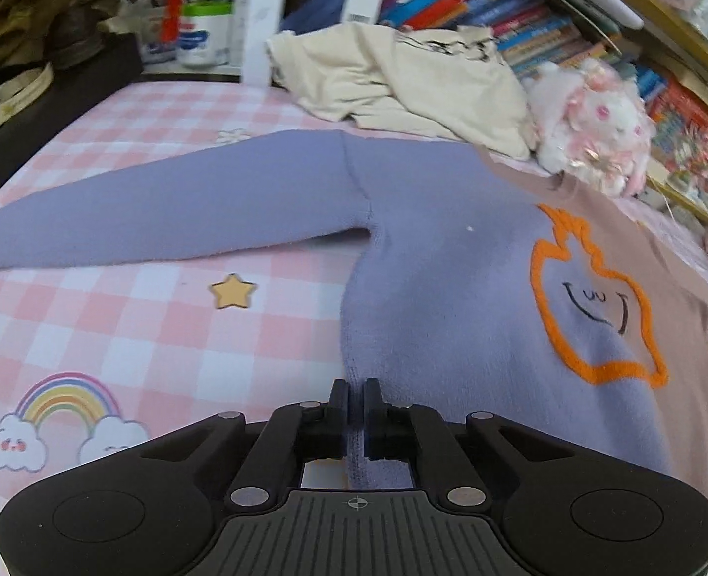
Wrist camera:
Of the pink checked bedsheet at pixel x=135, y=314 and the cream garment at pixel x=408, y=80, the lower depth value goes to the pink checked bedsheet.
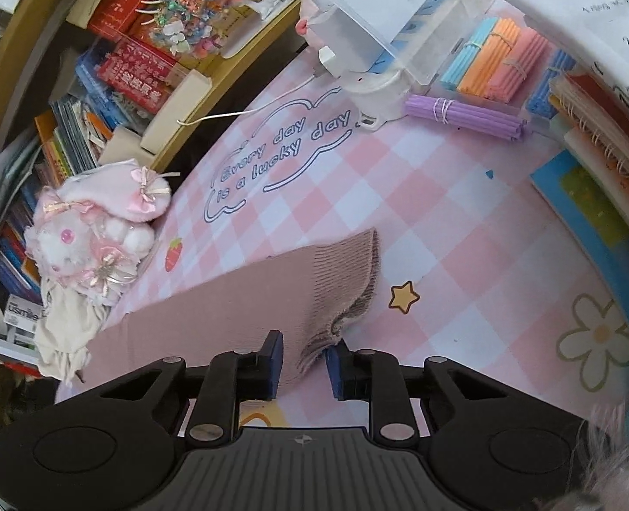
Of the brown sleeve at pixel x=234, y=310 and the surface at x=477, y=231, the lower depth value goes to the surface at x=477, y=231.
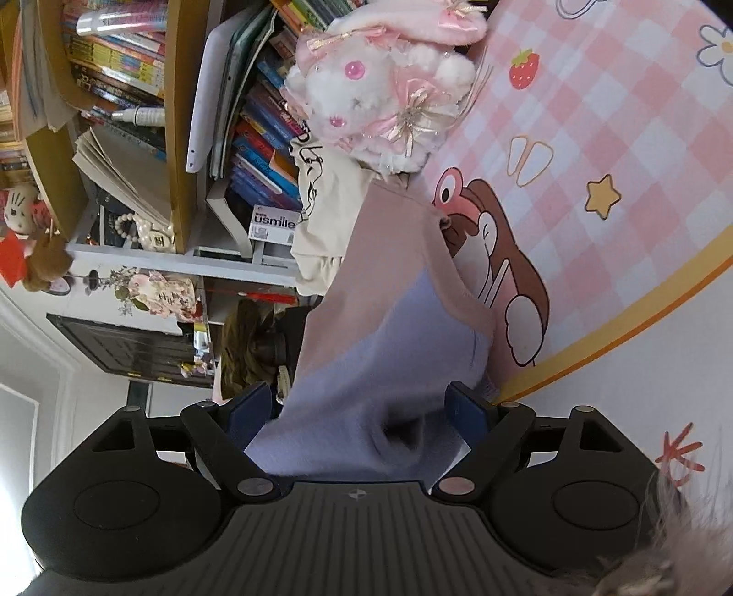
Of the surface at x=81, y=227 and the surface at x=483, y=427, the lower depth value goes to the surface at x=483, y=427.
